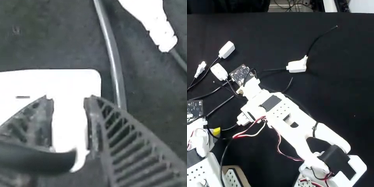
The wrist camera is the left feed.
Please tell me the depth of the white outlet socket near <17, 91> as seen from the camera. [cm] roughly 13.5 centimetres
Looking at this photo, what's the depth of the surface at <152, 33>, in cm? roughly 15.2 centimetres
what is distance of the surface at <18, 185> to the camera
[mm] roughly 89 millimetres
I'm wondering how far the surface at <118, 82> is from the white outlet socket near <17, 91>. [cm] roughly 4.5 centimetres
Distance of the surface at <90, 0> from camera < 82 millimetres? no
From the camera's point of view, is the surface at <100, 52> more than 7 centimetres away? yes
